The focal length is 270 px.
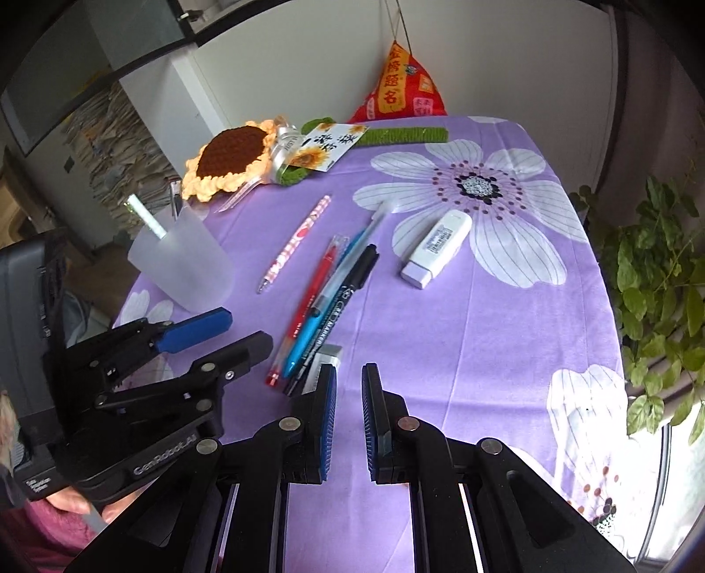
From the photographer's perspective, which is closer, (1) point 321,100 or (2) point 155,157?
(1) point 321,100

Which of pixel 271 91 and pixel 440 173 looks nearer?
pixel 440 173

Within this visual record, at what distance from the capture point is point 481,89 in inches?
16.44

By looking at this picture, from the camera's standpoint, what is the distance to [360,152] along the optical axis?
0.333 meters

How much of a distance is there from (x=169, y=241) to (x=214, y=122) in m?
0.637

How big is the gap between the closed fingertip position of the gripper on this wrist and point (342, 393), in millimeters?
49

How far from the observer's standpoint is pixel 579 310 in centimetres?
15.0

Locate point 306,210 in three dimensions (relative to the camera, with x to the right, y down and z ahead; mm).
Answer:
(-49, -101, 289)

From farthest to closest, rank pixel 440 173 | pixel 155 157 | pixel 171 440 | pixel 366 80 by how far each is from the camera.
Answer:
pixel 155 157, pixel 366 80, pixel 440 173, pixel 171 440

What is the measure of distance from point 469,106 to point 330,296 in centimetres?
59.7

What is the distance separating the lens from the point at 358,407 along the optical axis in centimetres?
16.4

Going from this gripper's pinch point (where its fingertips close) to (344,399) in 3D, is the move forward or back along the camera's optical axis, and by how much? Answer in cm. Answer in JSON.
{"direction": "forward", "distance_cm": 4.0}

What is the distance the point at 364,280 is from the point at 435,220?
0.296ft

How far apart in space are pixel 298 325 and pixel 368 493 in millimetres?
130

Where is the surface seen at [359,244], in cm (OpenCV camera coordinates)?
(0.8, -4.7, 22.4)

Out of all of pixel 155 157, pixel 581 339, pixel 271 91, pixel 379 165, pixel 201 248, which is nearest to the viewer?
pixel 581 339

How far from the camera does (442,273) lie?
201mm

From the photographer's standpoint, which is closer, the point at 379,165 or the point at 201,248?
the point at 201,248

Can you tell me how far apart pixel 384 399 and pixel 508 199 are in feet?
0.798

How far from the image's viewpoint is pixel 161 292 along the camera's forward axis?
0.291 metres

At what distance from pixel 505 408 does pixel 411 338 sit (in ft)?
0.260

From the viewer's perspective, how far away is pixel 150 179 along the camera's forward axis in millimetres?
843

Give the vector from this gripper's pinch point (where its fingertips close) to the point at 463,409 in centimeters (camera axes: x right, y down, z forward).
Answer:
(6.7, 2.9, 1.5)

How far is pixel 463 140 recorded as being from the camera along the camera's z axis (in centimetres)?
30.0

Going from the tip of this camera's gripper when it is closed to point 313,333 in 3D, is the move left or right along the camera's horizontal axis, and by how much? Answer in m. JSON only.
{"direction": "left", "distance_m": 0.028}

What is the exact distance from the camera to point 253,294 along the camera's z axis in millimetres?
241

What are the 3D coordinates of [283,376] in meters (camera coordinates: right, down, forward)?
(-0.047, 0.053, 0.184)
